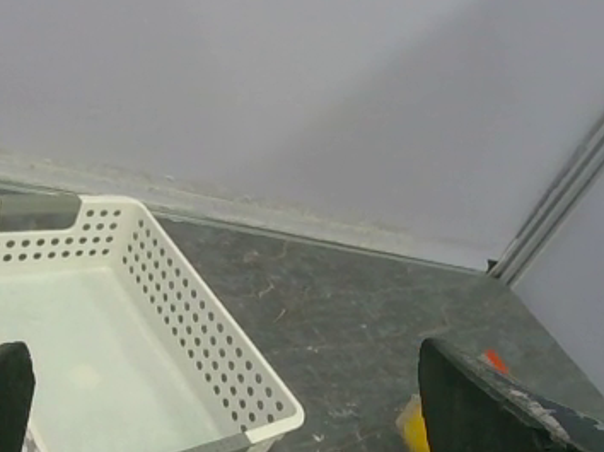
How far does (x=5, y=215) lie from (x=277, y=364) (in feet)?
0.987

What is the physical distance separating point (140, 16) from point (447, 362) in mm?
663

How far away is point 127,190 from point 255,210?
0.182 m

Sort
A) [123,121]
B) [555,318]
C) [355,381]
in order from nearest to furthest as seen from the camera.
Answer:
[355,381] → [123,121] → [555,318]

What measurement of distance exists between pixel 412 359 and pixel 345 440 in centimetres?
20.0

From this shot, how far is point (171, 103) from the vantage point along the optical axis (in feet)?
2.566

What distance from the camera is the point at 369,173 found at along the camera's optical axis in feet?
3.143

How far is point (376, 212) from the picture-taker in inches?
39.63

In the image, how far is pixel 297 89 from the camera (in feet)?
2.738

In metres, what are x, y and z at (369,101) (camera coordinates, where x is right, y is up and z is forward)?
(0.085, 0.160, 0.885)

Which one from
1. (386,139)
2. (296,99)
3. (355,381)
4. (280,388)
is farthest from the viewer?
(386,139)

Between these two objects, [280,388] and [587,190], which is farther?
[587,190]

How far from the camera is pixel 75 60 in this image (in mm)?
711

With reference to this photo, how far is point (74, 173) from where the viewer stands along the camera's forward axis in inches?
30.69

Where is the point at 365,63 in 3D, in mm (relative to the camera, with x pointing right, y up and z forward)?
(77, 199, 848)

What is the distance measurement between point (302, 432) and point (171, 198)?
358mm

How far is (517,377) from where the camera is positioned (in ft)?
2.887

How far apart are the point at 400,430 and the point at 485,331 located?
0.314 metres

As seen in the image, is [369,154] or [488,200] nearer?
[369,154]

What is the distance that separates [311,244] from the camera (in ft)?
3.027

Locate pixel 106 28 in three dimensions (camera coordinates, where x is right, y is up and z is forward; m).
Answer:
(-0.208, 0.211, 0.703)

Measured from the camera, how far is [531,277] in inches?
44.50

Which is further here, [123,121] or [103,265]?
[123,121]
